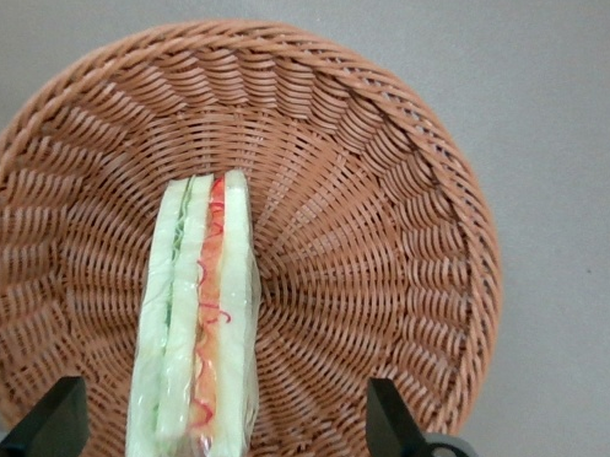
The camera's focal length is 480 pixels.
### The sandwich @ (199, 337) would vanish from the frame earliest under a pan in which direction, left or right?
Right.

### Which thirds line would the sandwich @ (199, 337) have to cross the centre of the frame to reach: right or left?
Right.

